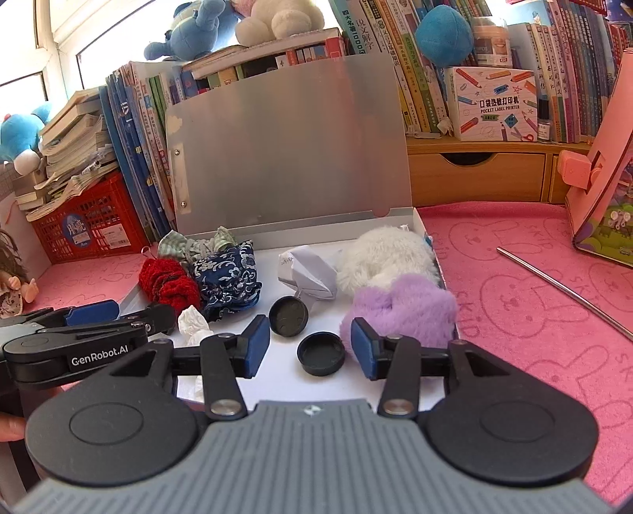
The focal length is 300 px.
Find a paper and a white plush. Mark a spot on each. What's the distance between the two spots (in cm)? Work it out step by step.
Paper: at (302, 270), depth ≈ 23.2 cm
White plush: at (383, 254), depth ≈ 22.9 cm
Gap in the image plane ≈ 6.5 cm
Depth gap = 23.2 - 22.9 = 0.3 cm
Total distance = sqrt(gap in the image plane^2 + depth gap^2) = sqrt(6.5^2 + 0.3^2) = 6.5 cm
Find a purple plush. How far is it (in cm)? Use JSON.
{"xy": [416, 309], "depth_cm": 16.7}
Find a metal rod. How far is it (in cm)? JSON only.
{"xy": [537, 272], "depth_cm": 22.2}
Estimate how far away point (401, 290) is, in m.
0.18
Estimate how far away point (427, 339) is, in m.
0.16
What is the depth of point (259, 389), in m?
0.19
